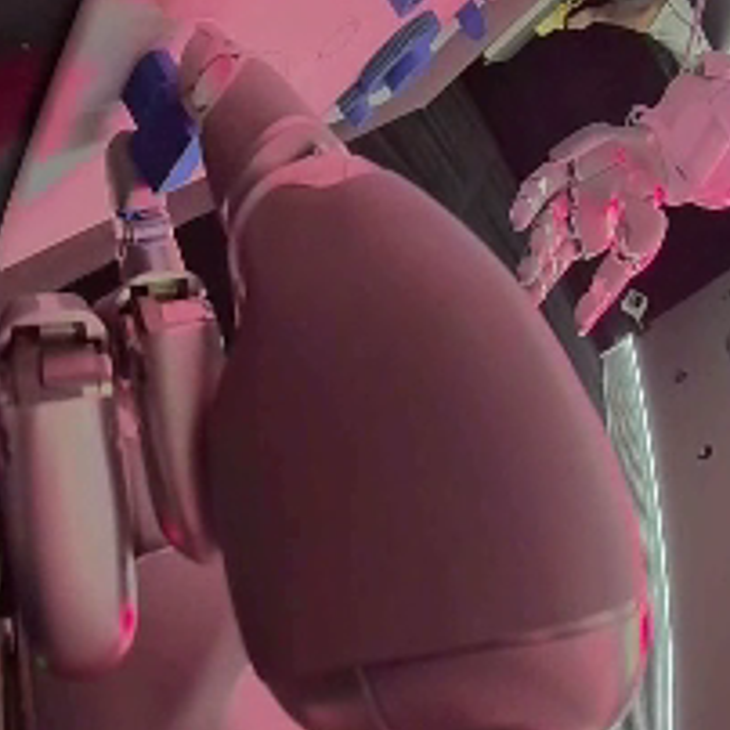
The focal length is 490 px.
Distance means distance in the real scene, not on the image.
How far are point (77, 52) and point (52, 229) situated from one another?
8.8cm

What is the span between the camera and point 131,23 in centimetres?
8.9

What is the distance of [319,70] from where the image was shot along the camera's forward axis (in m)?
0.21

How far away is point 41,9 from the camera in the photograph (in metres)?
0.07

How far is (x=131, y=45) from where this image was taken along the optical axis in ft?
0.31

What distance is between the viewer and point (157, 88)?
0.341ft

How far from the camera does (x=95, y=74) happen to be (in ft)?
0.31

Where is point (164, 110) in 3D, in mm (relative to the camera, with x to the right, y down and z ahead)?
(-49, -50, 105)

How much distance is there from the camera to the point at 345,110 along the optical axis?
0.29 meters

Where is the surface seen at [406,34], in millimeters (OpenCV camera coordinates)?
(29, -149, 253)

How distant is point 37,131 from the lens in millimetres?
97

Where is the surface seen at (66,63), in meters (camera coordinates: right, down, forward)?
(-0.065, -0.052, 0.084)

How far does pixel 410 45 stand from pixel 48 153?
21.8cm

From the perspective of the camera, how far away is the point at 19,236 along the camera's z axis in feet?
0.44
